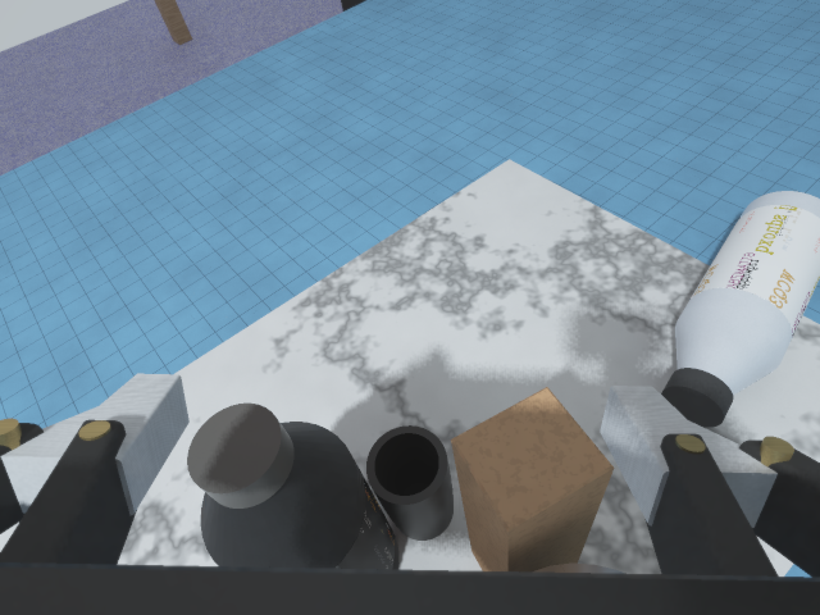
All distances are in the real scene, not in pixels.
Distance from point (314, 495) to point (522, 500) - 0.07 m
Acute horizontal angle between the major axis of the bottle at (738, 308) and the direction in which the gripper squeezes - 51°
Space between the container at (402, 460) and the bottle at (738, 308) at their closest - 0.12 m
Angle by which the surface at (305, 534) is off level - 58°
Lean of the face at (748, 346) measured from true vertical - 54°
